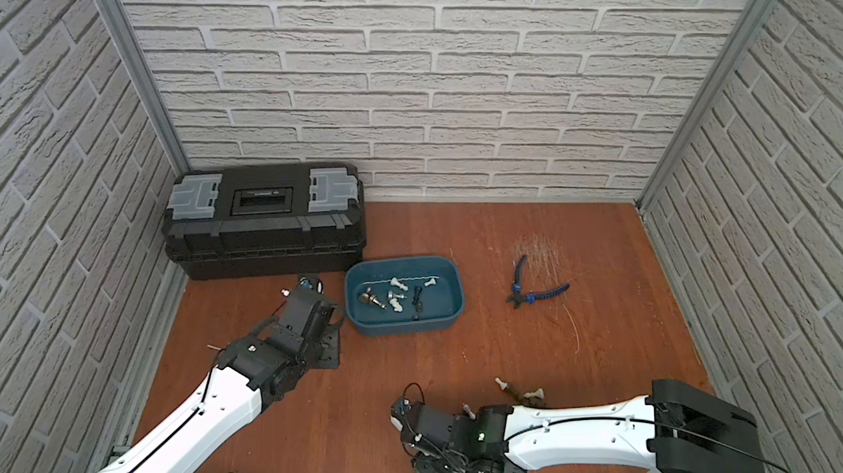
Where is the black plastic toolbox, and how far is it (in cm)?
(248, 221), 94.1 cm
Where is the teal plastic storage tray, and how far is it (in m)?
(387, 297), 1.024 m
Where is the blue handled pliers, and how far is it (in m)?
(517, 297), 1.032 m
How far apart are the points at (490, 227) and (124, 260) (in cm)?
82.1
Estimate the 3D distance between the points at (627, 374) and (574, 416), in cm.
49.9
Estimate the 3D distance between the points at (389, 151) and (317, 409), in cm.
61.7
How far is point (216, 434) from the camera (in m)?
0.494
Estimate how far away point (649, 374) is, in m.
0.944
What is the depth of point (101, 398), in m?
0.882
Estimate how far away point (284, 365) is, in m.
0.562
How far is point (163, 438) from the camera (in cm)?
46.4
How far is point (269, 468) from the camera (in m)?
0.819
